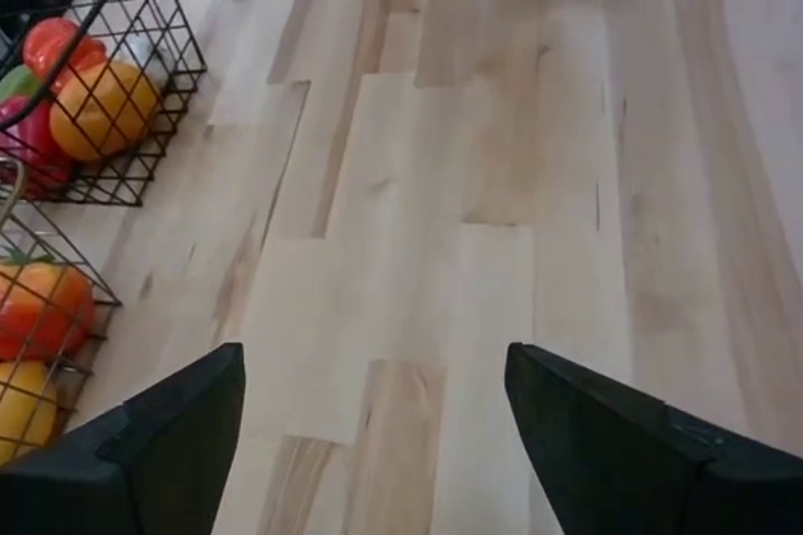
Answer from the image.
Input: Calculate the tool-frame translation, excluding approach, that aligns the gripper with the red pepper near (x=50, y=168). Answer in a sentence.
Output: The planar move that aligns the end effector with the red pepper near (x=50, y=168) is 9.6 inches left and 0.1 inches up.
Input: Calculate the tool-frame translation, excluding approach, that aligns the gripper with the fruit near (x=17, y=417). Answer in a sentence.
Output: The planar move that aligns the end effector with the fruit near (x=17, y=417) is 7.6 inches left and 4.6 inches down.
Input: Work out how far the tomato near (x=23, y=315) is from the camera's viewpoint. Answer in a sentence.
Output: The camera's distance to the tomato near (x=23, y=315) comes out to 11.3 inches.
Input: Tell me whether the jaws would still fall short of the red pepper near (x=50, y=168) once pushed 6.7 inches along their axis.
Output: yep
Input: How far do I shift left or right to line up with the tomato near (x=23, y=315)? Answer in a sentence.
Output: Compared with the fingertips, the tomato near (x=23, y=315) sits off to the side by 7.6 inches left.
Input: How far in front of the end effector tip, along its axis, is the fruit near (x=17, y=417)? Answer in a sentence.
Output: In the pointing direction, the distance still to close between the jaws and the fruit near (x=17, y=417) is 5.5 inches.
